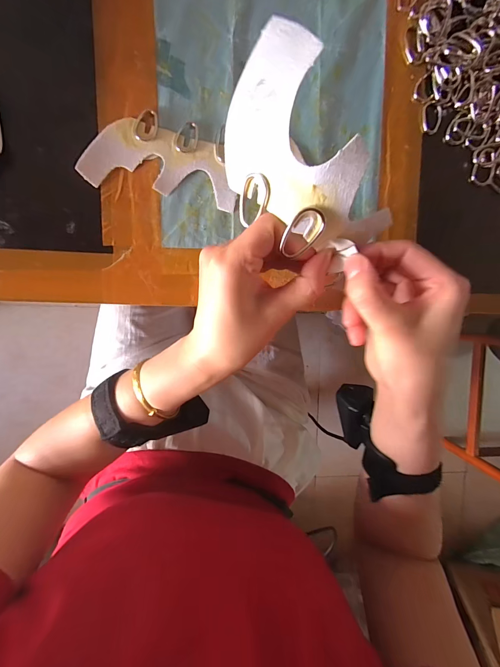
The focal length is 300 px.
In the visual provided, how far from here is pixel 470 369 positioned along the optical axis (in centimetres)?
98.6

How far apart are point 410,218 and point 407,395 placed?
0.186 metres

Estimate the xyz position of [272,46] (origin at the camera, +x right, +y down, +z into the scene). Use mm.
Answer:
(13, -159, 166)

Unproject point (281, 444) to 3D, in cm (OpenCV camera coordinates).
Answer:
(4.5, 15.7, 42.1)

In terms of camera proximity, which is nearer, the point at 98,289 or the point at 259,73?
the point at 259,73

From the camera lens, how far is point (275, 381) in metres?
0.463

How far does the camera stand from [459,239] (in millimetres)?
534

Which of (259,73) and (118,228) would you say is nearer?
(259,73)

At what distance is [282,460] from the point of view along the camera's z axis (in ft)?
1.348

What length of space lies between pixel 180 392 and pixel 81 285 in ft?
0.451

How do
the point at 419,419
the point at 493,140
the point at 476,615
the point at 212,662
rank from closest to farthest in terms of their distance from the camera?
the point at 212,662, the point at 419,419, the point at 493,140, the point at 476,615

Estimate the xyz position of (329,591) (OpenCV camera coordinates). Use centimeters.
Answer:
(5.9, 19.4, 22.4)

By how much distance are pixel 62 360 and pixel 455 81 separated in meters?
1.116

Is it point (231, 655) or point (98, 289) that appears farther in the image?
point (98, 289)

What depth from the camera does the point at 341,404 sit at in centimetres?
30.6

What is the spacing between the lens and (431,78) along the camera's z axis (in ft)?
0.917

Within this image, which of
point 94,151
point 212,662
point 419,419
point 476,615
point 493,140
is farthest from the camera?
point 476,615

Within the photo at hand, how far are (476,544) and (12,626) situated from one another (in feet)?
5.323

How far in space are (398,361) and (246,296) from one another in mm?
107

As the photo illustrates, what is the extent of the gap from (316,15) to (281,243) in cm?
24.6

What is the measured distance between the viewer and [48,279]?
26.3cm

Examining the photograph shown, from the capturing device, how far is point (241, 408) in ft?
1.349

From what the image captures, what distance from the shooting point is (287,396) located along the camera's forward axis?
0.466 m
